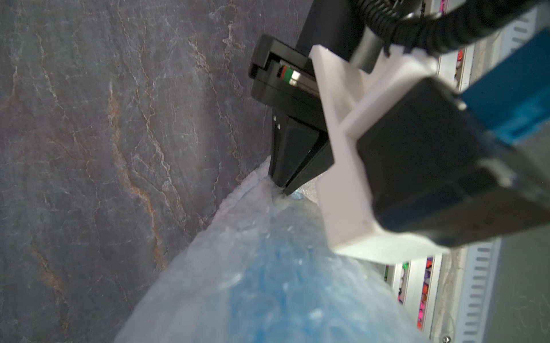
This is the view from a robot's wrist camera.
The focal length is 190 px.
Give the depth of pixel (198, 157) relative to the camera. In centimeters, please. roughly 19.0 centimeters
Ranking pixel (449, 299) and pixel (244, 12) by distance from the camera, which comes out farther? pixel (449, 299)
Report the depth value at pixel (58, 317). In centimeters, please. roughly 18.7 centimeters
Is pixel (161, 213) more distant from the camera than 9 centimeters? yes
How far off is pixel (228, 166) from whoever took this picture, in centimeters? roughly 19.3 centimeters
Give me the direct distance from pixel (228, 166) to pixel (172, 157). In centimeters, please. roughly 5.4 centimeters
